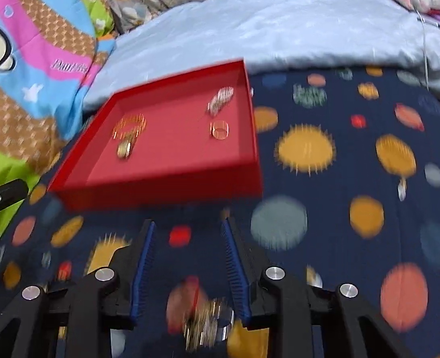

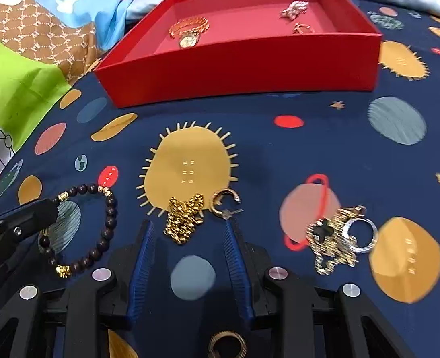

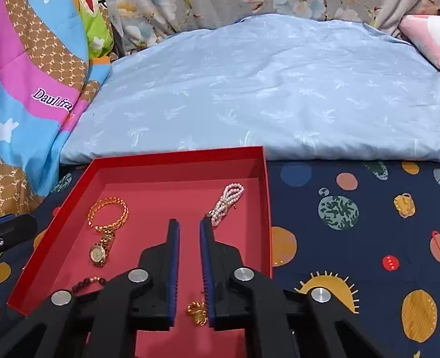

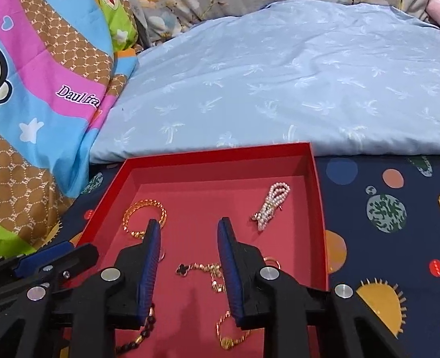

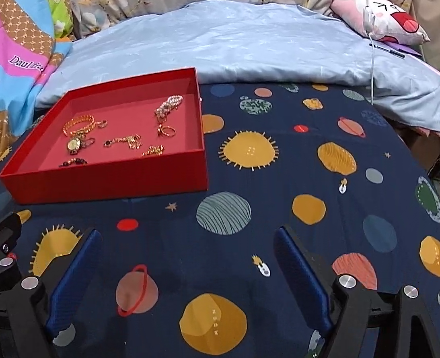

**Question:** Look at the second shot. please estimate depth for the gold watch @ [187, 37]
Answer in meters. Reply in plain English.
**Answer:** The estimated depth of the gold watch @ [187, 37] from the camera is 0.263 meters.

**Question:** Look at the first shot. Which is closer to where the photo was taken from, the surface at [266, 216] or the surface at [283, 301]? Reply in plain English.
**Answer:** Of the surface at [266, 216] and the surface at [283, 301], the camera is closer to the surface at [283, 301].

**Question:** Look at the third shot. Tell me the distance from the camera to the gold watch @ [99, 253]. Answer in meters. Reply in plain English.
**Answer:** The camera sees the gold watch @ [99, 253] at a depth of 0.248 meters.

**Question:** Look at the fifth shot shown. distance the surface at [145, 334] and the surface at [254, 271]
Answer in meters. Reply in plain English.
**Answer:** The estimated distance from the surface at [254, 271] to the surface at [145, 334] is 0.095 meters.

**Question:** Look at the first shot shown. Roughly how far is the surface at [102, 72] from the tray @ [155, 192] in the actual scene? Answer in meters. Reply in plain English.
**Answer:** As the crow flies, the surface at [102, 72] to the tray @ [155, 192] is 0.491 meters.

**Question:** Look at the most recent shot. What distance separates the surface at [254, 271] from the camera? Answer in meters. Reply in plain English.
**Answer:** The distance from the camera to the surface at [254, 271] is 0.184 meters.

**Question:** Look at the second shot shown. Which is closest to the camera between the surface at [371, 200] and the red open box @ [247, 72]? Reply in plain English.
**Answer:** Of the surface at [371, 200] and the red open box @ [247, 72], the one in front from the camera's view is the surface at [371, 200].

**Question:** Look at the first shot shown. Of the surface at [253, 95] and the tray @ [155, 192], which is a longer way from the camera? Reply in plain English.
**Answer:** Looking at the surface at [253, 95] and the tray @ [155, 192], the one further back is the surface at [253, 95].

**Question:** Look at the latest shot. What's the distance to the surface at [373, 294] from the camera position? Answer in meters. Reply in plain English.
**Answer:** Relative to the camera, the surface at [373, 294] sits at a depth of 0.070 meters.

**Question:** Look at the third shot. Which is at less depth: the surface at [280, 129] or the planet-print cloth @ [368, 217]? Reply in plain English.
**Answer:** Looking at the surface at [280, 129] and the planet-print cloth @ [368, 217], what sits nearer the lens is the planet-print cloth @ [368, 217].

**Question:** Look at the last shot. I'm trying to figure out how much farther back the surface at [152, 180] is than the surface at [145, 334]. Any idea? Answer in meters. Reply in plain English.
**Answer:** With the surface at [145, 334] set to zero depth, the surface at [152, 180] sits at 0.080 meters.

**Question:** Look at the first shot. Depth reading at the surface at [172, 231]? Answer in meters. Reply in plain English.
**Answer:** From where the picture was taken, the surface at [172, 231] is about 0.228 meters away.

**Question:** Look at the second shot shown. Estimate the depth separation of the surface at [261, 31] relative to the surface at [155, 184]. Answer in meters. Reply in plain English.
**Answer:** The surface at [261, 31] sits deeper in the scene than the surface at [155, 184], by 0.095 meters.

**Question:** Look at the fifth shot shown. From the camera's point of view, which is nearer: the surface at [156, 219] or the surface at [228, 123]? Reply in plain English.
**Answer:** In the comparison between the surface at [156, 219] and the surface at [228, 123], the closer to the camera is the surface at [156, 219].

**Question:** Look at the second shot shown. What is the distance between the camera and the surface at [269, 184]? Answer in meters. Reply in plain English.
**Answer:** The surface at [269, 184] sits 0.145 meters from the camera.

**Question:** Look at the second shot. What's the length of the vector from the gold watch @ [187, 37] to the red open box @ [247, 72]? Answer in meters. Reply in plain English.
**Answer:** distance from the gold watch @ [187, 37] to the red open box @ [247, 72] is roughly 0.138 meters

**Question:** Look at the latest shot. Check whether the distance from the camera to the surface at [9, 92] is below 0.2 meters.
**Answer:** No.

